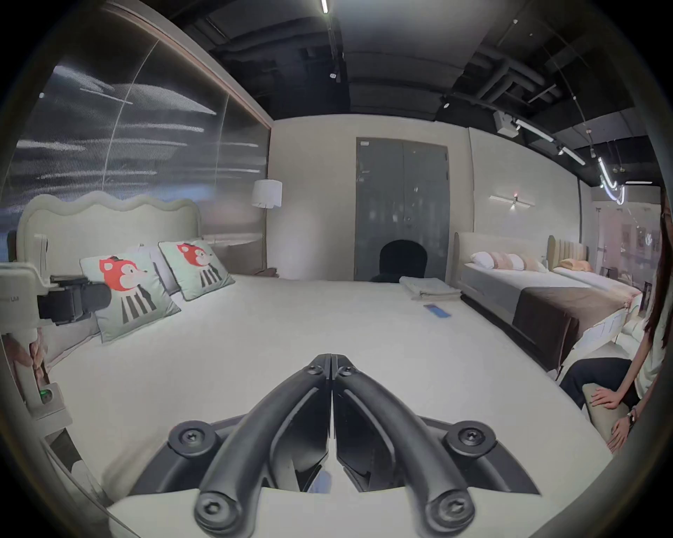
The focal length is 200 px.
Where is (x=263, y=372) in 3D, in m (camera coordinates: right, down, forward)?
(-0.185, 0.260, 0.444)

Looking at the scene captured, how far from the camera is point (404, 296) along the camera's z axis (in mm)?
1062

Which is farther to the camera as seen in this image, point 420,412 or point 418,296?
point 418,296

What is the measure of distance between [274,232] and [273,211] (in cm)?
33.3

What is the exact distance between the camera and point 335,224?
2841 mm

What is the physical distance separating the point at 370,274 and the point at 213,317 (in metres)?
2.448

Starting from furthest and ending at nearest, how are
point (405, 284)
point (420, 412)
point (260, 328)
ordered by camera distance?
point (405, 284) > point (260, 328) > point (420, 412)

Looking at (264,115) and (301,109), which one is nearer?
(264,115)

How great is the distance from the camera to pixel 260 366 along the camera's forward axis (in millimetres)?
466

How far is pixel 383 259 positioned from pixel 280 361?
167.8 cm

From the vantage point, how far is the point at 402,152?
2.532 m

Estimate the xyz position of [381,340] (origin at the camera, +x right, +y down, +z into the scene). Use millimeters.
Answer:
(147, 232, 617)

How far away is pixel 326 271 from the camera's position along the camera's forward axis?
2.987 m

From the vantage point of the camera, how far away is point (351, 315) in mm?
817

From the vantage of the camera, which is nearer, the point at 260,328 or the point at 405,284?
the point at 260,328

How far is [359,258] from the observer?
290.8 cm

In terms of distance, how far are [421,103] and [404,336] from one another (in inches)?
119.99

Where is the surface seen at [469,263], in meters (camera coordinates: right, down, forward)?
(1.914, -0.100, 2.471)

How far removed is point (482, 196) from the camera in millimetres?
2478

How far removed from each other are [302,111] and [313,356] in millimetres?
3523

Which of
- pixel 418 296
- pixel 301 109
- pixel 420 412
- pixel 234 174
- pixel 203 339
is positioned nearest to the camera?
pixel 420 412

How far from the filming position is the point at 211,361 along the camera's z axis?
448mm

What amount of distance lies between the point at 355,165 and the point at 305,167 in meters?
0.749
